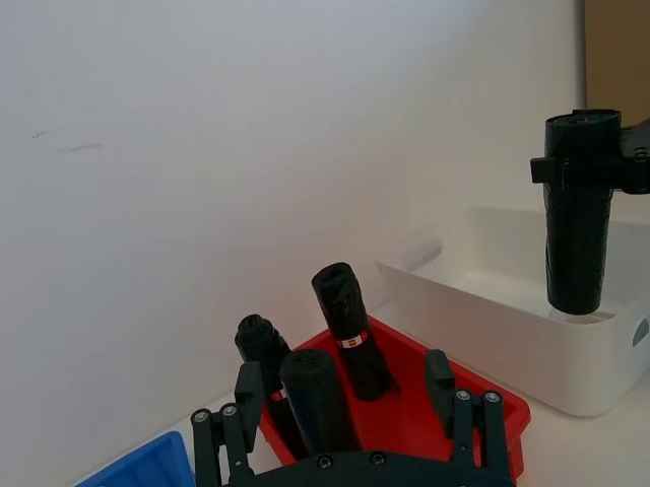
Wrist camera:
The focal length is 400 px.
(1) Which is closest to the camera between pixel <602, 56> and pixel <101, 278>?
a) pixel <101, 278>
b) pixel <602, 56>
Solution: a
(2) Depth difference? pixel <516, 295> vs. pixel <180, 194>.
a) 0.397 meters
b) 0.041 meters
c) 0.087 meters
d) 0.186 meters
Solution: c
(3) When you look at this picture and think about how far things are from the camera, which would you say is nearer, pixel <153, 334> or pixel <8, 160>?
a) pixel <8, 160>
b) pixel <153, 334>
Solution: a
(4) I want to know how far pixel <399, 372> is from the camera.
a) 0.447 meters
b) 0.834 meters
c) 1.555 meters
Solution: a
